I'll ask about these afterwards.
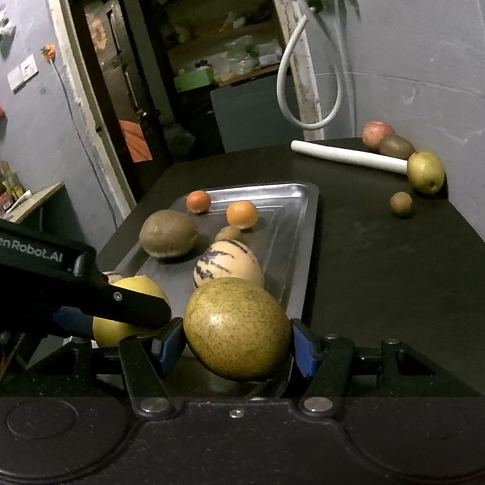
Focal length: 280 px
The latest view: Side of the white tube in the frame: right.
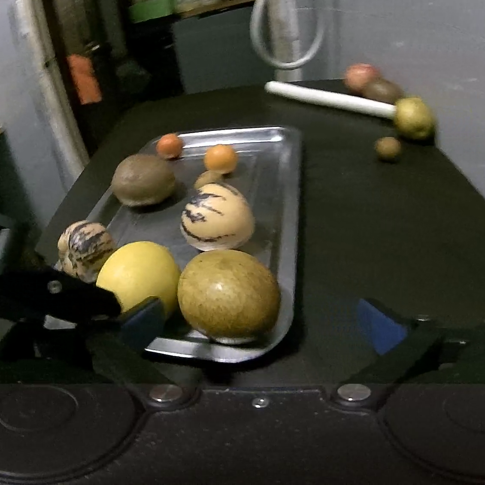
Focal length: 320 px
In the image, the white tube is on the right.
